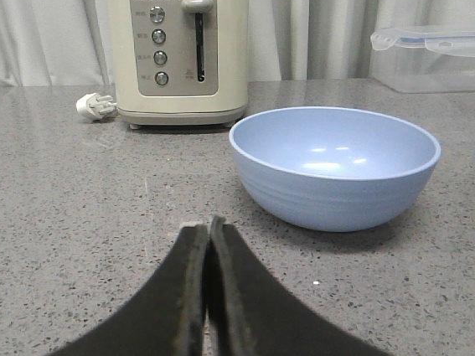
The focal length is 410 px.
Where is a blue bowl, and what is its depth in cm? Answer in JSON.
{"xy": [330, 169], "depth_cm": 32.7}
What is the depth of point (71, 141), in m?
0.439
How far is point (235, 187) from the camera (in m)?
0.334
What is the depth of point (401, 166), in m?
0.290
